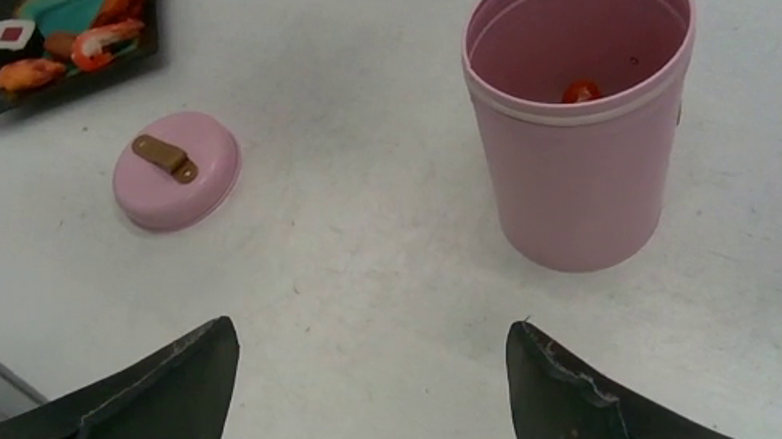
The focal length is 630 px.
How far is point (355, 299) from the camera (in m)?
0.432
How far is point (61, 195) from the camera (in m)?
0.559
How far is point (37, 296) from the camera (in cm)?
51.2
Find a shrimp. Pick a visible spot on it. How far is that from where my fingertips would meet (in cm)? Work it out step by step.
Where the fingertips would meet: at (369, 336), depth ≈ 14.9 cm
Shrimp: at (93, 42), depth ≈ 59.5 cm
Ahead = object depth - fingertip depth = 59.5 - 14.9 = 44.6 cm
Right of the fingertips ≈ -28.5 cm
Down from the fingertips ≈ -23.2 cm
Straight-line distance = √(ahead² + right² + down²) = √(44.6² + (-28.5)² + (-23.2)²) = 57.8 cm
